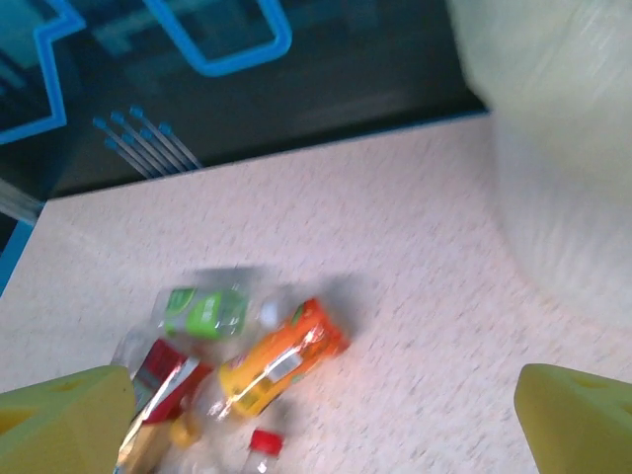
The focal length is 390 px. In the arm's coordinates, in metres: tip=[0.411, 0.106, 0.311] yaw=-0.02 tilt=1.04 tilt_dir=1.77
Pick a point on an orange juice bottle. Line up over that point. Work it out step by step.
Orange juice bottle: pixel (282, 360)
Spot straight below the gripper: (444, 446)
Gap right in the picture ≈ -0.130 m
Gap up in the picture ≈ 0.072 m
Picture right, in the arm's axes = (cos(yaw), sin(yaw)) = (cos(-0.02), sin(-0.02)) = (1.000, -0.020)
Picture up, in the arm's axes = (-sin(yaw), cos(yaw)) = (0.020, 1.000)
Move = gap right * picture right + gap up * picture up = -0.130 * (1.000, -0.020) + 0.072 * (0.020, 1.000) = (-0.129, 0.075) m
New position = tip + move = (0.411, 0.106) + (-0.129, 0.075) = (0.282, 0.181) m
Length of the move = sqrt((-0.129)^2 + 0.075^2) = 0.149 m
Lined up before moving (within 0.02 m)? 0.149 >= 0.02, so no
